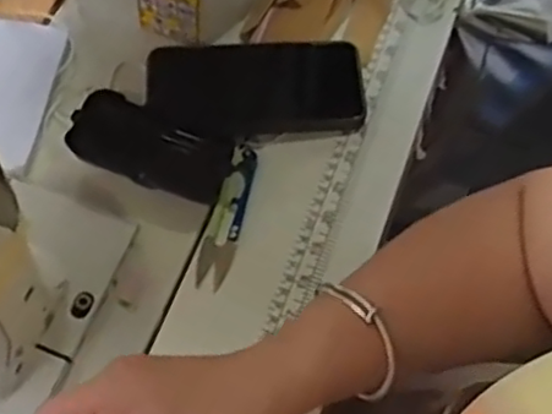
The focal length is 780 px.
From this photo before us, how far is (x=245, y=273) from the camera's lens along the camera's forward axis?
0.510m

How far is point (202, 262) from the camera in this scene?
50.7cm

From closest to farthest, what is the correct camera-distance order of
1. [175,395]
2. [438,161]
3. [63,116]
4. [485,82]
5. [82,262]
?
[175,395] → [82,262] → [63,116] → [485,82] → [438,161]

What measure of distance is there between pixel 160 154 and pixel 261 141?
0.234ft

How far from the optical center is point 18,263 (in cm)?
39.8

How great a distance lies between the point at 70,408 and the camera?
33.6 cm

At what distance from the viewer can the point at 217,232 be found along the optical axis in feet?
1.703

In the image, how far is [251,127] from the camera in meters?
0.542

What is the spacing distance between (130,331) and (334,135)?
0.195 m

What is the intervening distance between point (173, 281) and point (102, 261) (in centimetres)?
4.8

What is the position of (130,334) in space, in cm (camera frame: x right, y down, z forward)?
(-9.1, 8.0, 48.2)

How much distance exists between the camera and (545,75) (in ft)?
2.192

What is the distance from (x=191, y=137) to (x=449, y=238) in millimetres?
198

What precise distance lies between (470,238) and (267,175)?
0.158m

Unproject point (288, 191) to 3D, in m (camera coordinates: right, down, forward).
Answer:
(0.008, -0.010, 0.527)

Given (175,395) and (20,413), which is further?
(20,413)

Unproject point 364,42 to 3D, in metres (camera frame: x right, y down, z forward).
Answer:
(0.066, -0.123, 0.585)

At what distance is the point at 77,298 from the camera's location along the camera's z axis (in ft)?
1.581

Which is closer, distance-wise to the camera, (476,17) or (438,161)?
(476,17)

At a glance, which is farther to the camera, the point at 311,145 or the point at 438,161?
the point at 438,161

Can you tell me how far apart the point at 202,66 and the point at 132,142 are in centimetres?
7.5

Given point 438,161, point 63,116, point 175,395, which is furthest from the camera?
point 438,161

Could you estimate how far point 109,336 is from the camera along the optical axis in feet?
1.572
